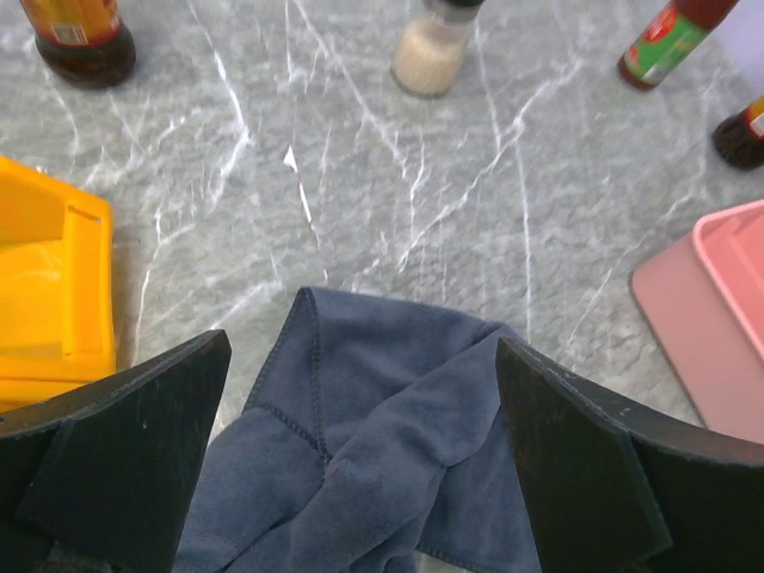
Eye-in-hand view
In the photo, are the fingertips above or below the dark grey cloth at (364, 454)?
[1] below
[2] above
2
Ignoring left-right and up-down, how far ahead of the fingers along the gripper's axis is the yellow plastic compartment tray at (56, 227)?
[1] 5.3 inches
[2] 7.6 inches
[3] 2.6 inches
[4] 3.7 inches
1
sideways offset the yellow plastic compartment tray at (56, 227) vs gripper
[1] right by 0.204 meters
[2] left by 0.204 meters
2
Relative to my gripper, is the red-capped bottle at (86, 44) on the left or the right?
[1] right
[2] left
2
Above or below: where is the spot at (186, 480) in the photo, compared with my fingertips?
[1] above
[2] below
2
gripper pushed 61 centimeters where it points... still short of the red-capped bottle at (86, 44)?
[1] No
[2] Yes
1
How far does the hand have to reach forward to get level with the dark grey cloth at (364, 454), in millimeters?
13 millimeters
